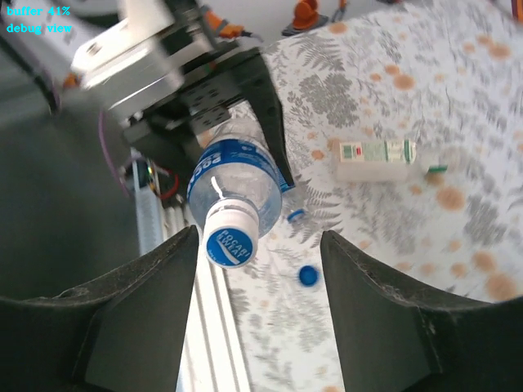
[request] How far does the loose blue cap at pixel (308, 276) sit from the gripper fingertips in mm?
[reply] 357
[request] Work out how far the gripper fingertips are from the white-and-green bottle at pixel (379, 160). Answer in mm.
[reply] 400
